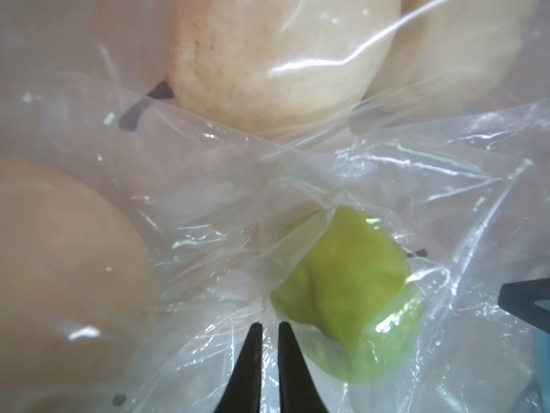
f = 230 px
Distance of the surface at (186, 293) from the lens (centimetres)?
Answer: 12.0 centimetres, roughly.
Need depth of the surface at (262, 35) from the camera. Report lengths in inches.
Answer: About 2.3 inches.
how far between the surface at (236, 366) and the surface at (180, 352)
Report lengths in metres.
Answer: Estimated: 0.069 metres.
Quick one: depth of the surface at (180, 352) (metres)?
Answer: Looks like 0.123 metres.
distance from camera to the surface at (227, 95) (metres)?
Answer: About 0.071 metres.
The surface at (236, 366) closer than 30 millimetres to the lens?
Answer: No.
